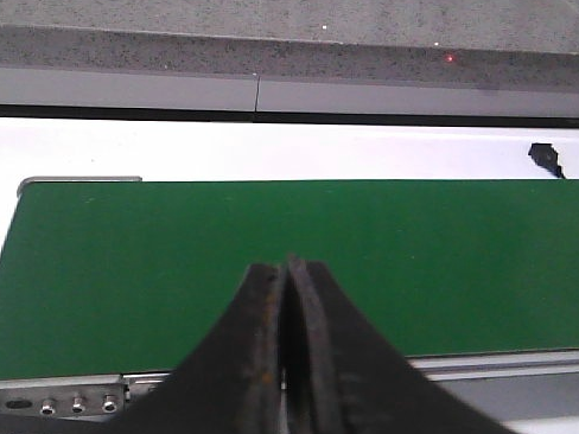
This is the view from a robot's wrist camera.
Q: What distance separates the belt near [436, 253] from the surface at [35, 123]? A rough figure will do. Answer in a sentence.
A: The distance is about 40 centimeters.
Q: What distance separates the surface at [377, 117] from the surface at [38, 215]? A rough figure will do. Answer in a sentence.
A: The distance is about 38 centimeters.
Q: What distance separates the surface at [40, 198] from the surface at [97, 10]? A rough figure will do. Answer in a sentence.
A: The distance is about 25 centimeters.
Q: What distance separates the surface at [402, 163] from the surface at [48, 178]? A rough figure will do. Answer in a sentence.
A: The distance is about 33 centimeters.
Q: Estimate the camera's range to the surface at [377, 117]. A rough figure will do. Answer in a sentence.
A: Its depth is about 63 centimeters.
